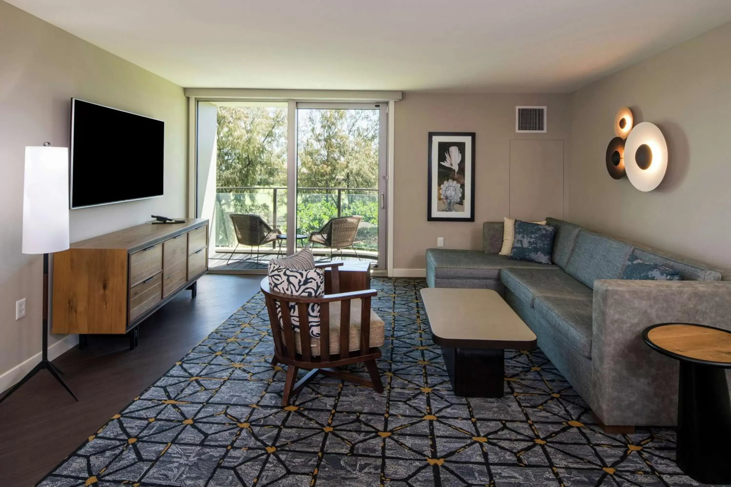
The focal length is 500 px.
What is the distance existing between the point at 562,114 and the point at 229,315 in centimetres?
470

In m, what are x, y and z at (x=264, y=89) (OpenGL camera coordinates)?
(-1.29, 1.95, -6.36)

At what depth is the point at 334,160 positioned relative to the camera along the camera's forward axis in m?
6.66

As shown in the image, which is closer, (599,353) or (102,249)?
(599,353)

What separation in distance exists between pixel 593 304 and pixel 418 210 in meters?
3.96

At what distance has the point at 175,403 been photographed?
295 centimetres

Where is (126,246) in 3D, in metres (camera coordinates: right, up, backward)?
(-1.78, -0.02, -3.72)

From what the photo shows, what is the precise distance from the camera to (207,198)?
670 cm

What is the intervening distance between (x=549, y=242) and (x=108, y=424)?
4.40 m

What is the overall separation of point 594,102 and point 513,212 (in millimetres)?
1606

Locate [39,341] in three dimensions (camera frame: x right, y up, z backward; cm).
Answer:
(-232, -70, -357)

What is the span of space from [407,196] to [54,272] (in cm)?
415

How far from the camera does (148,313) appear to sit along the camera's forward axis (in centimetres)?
408

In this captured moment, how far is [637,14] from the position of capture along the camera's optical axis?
3.31 metres

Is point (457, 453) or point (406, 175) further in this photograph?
point (406, 175)

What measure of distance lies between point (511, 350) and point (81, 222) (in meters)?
3.60

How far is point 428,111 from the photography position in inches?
254

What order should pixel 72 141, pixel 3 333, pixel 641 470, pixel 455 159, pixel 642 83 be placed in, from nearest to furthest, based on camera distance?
pixel 641 470
pixel 3 333
pixel 72 141
pixel 642 83
pixel 455 159

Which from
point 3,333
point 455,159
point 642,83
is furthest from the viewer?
point 455,159

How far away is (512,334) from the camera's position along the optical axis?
9.95 feet

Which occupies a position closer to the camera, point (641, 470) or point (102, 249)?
point (641, 470)

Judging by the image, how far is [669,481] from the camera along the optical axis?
223 centimetres

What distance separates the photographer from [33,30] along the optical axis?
3418 millimetres
